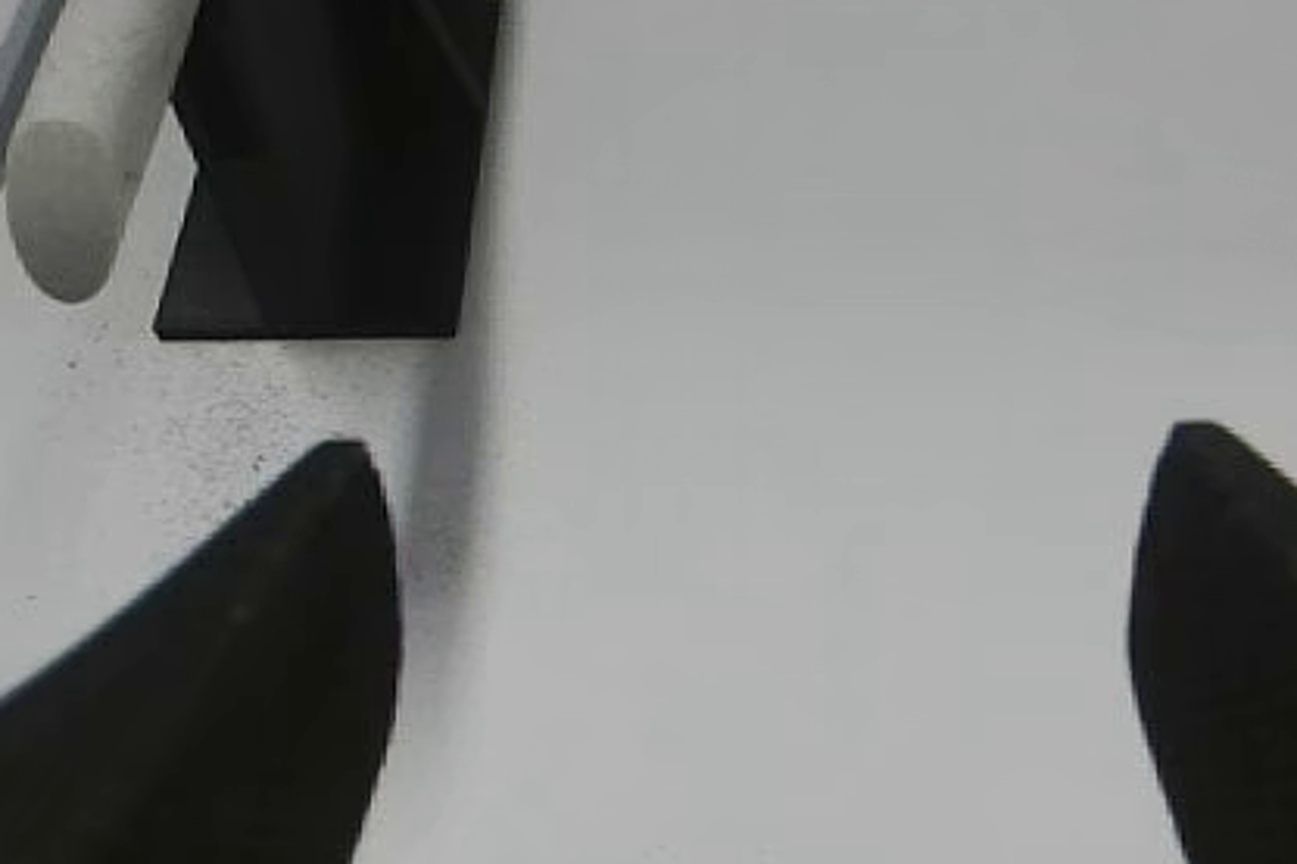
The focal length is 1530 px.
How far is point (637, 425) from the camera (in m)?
0.391
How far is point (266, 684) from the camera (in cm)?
9.2
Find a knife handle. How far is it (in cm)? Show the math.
Position in the image: (110, 63)
Edges: (65, 4), (187, 45)
Size in pixels = √((187 − 65)² + (45 − 4)²) = 129 px
Real size ≈ 2.3 cm
Distance from the camera = focal length × real size ÷ size in pixels = 1530 × 2.3 ÷ 129 = 27.3 cm
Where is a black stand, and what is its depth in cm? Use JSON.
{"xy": [338, 70], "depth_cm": 39.4}
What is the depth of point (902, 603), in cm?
36.5
